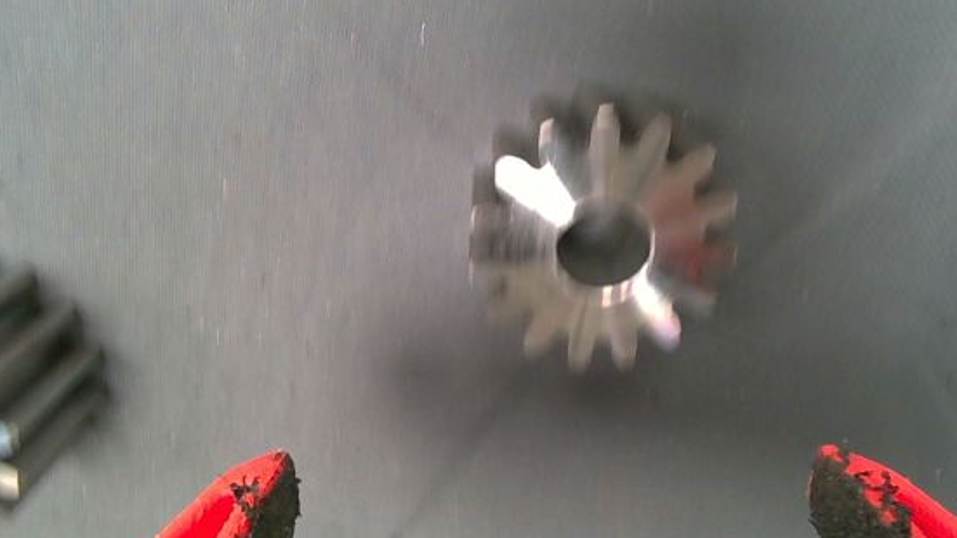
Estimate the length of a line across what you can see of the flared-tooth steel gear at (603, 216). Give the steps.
True size ≈ 3.9 cm
Edges: (603, 104), (603, 341)
Apparent size = 341 - 104 = 237 px
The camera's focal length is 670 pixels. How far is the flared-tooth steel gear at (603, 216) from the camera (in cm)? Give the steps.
Depth = focal length * true size / apparent size = 670 * 3.9 / 237 = 11.0 cm
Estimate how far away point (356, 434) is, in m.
0.152
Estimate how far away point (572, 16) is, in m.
0.116
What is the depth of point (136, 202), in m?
0.127
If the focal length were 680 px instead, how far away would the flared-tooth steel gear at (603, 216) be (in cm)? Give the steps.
Depth = focal length * true size / apparent size = 680 * 3.9 / 237 = 11.2 cm
